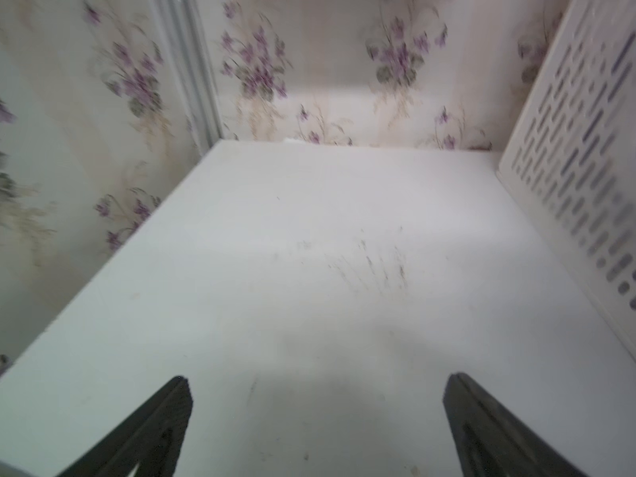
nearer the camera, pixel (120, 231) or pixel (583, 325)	Pixel (583, 325)
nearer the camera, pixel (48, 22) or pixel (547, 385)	Pixel (547, 385)
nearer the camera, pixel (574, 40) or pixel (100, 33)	Pixel (574, 40)
